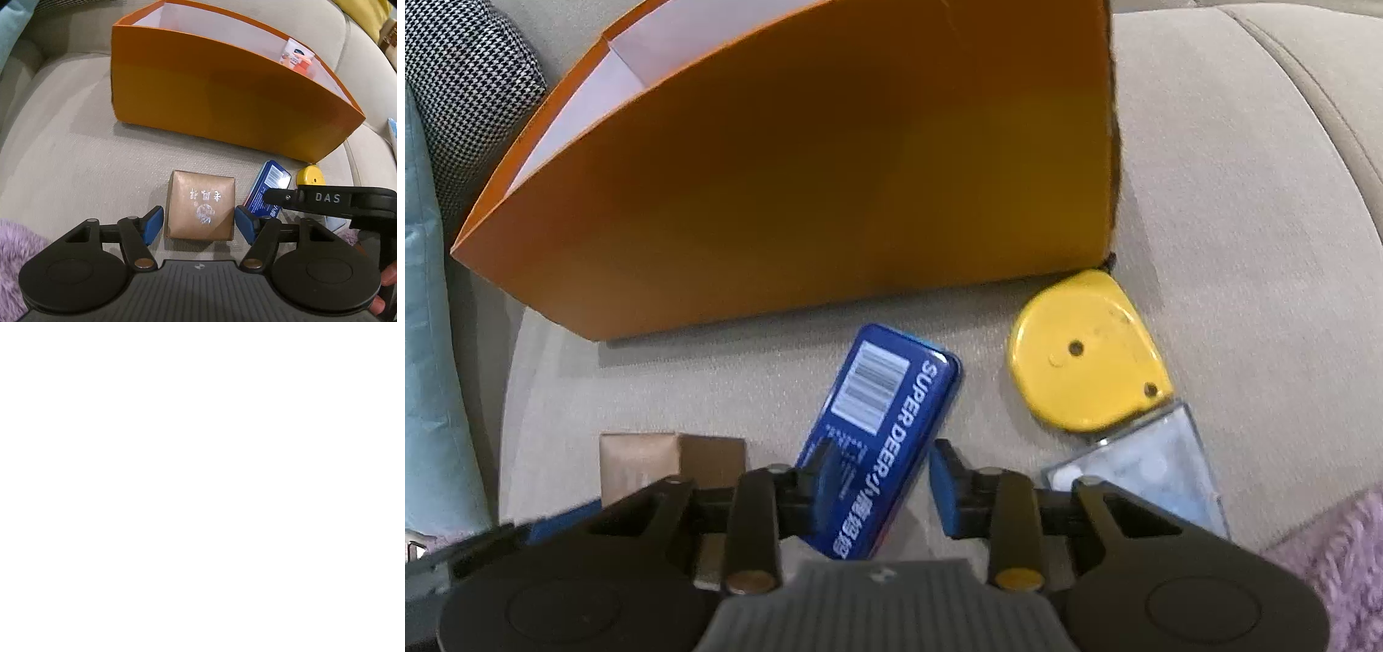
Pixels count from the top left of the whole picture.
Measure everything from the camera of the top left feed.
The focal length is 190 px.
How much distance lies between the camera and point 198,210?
13.9cm

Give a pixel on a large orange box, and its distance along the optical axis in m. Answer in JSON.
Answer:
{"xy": [223, 104], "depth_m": 0.164}

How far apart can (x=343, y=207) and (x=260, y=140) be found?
12.4 centimetres

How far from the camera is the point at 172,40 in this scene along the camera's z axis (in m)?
0.11

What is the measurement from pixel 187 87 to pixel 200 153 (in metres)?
0.09

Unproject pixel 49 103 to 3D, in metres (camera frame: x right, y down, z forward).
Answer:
(-0.219, -0.091, 0.196)

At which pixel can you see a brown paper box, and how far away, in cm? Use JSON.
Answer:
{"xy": [201, 205], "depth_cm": 14.0}

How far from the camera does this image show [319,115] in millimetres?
157

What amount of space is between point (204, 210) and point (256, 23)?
12.05 inches

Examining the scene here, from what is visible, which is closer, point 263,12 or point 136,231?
point 136,231

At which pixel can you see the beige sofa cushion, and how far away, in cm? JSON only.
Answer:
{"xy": [74, 154], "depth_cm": 17.8}

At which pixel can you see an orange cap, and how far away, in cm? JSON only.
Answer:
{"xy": [302, 66], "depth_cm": 24.1}

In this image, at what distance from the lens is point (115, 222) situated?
163mm

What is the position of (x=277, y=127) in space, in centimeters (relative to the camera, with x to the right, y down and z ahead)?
(8.3, -4.0, 18.3)

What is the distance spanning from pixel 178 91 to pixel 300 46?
0.875 feet

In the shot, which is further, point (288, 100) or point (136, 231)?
point (288, 100)

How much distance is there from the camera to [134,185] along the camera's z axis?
0.18 meters

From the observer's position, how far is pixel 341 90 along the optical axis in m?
0.19

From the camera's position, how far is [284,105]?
15.5 centimetres

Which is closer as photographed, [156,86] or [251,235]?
[251,235]

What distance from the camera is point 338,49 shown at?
0.29m
